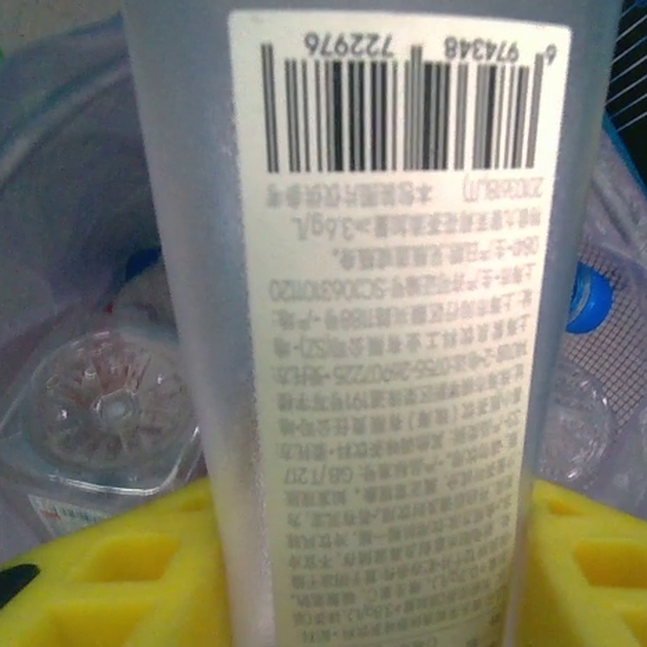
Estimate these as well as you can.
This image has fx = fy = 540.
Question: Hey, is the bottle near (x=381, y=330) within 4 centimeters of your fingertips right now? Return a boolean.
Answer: false

